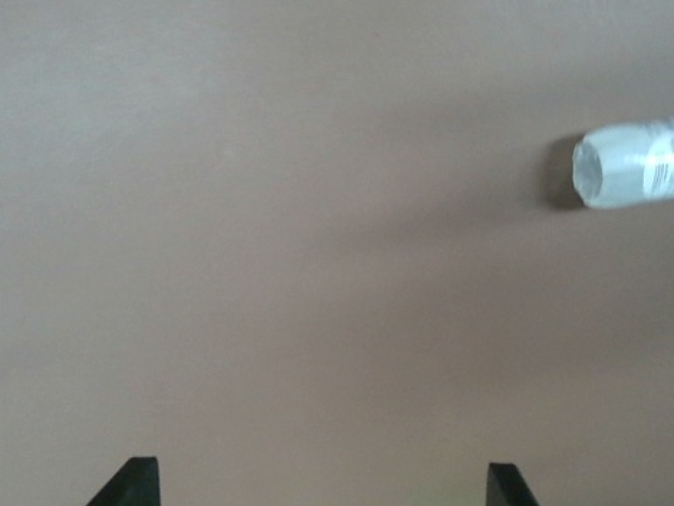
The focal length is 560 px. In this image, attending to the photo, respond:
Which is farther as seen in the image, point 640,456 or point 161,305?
point 640,456

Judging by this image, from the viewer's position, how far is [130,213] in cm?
53.8

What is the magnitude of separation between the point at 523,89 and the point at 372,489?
47.4cm

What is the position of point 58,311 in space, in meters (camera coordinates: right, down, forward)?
(-0.276, 0.058, 0.558)

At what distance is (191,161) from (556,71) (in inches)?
14.12

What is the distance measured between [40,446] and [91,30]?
0.425 meters

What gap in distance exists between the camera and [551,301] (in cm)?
60.1

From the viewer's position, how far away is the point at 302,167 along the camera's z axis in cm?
54.0

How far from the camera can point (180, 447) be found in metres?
0.611

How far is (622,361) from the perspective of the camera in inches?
24.81

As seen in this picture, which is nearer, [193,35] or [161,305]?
[193,35]

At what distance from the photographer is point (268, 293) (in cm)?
57.2

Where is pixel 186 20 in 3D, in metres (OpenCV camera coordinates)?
(-0.130, -0.201, 0.498)

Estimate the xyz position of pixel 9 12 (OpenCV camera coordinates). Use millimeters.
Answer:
(-274, -201, 486)

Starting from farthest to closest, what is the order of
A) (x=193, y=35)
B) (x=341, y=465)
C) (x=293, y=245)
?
(x=341, y=465) > (x=293, y=245) > (x=193, y=35)

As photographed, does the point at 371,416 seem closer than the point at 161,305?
No

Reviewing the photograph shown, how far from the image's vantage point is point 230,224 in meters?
0.549

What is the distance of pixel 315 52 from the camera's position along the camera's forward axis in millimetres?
514

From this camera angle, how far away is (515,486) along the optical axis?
0.129 metres

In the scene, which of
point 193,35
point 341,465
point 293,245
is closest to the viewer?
point 193,35

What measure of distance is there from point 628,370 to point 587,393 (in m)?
0.056

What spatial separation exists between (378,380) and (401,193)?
208mm

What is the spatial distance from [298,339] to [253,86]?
255 millimetres
